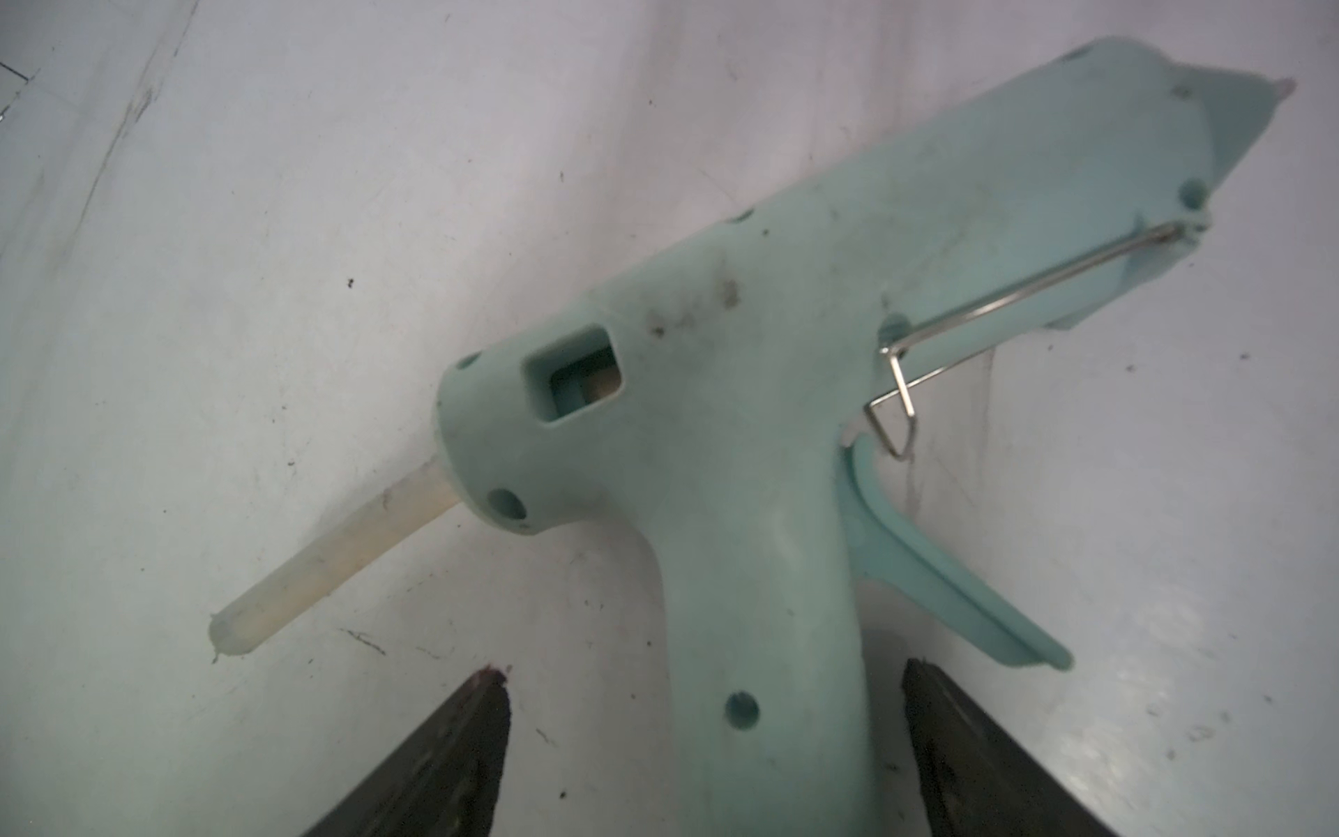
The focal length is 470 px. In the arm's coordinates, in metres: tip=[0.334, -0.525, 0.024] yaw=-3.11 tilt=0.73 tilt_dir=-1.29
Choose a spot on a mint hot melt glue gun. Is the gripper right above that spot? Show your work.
Mint hot melt glue gun: pixel (761, 378)
Where the gripper would land: (692, 679)
Gap right in the picture ≈ 0.019 m
Gap up in the picture ≈ 0.051 m
Picture right, in the arm's axes = (cos(yaw), sin(yaw)) = (cos(-3.11), sin(-3.11)) = (-1.000, -0.032)
Picture up, in the arm's axes = (-sin(yaw), cos(yaw)) = (0.032, -1.000)
Move = gap right * picture right + gap up * picture up = 0.019 * (-1.000, -0.032) + 0.051 * (0.032, -1.000) = (-0.017, -0.052) m
New position = tip + move = (0.334, -0.525) + (-0.017, -0.052) = (0.317, -0.577) m
Distance to move = sqrt((-0.017)^2 + (-0.052)^2) = 0.055 m
Lined up (within 0.02 m)? 0.055 >= 0.02, so no
